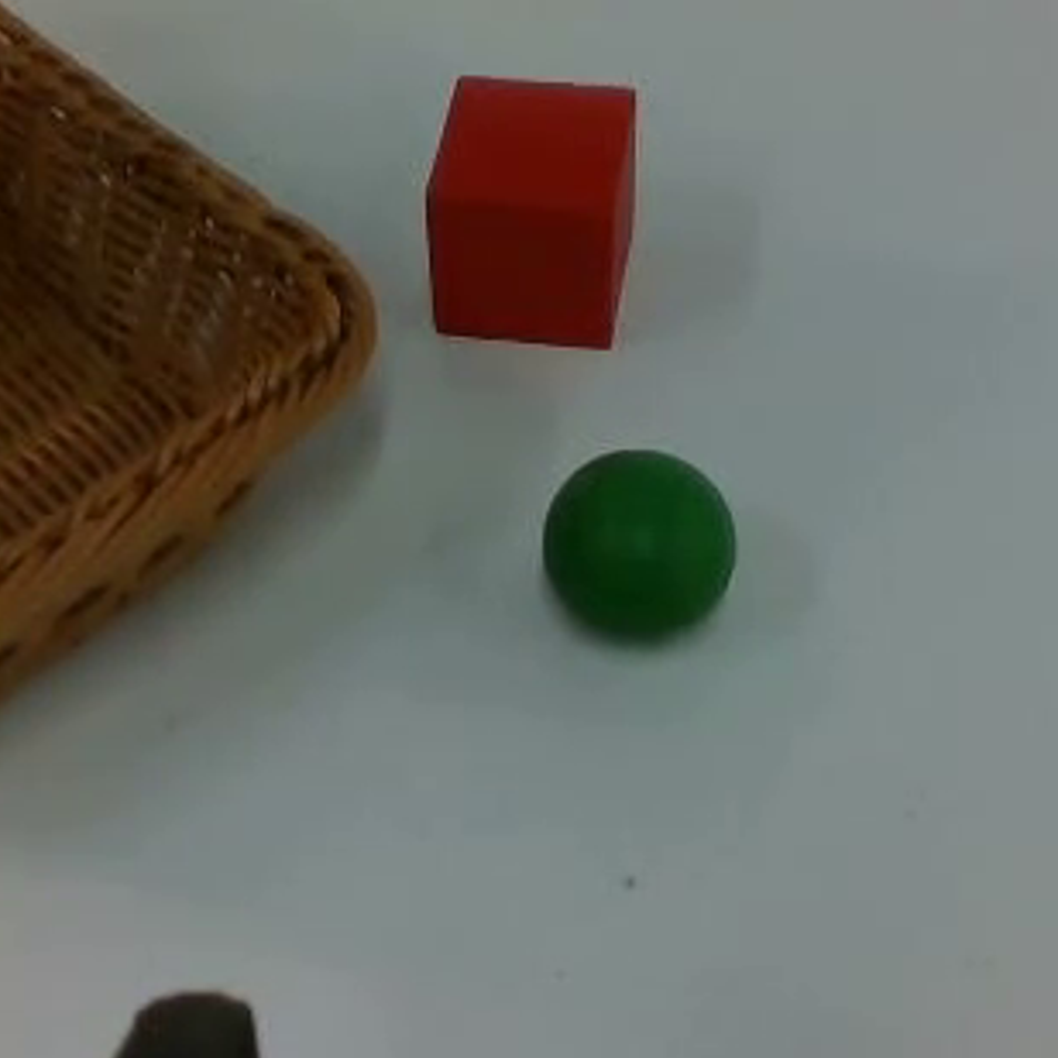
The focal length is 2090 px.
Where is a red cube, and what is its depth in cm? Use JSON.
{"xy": [534, 180], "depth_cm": 51.0}
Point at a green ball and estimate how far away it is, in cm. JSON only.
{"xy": [640, 534], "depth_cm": 45.5}
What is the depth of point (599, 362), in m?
0.541
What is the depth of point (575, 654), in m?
0.479
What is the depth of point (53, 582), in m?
0.434
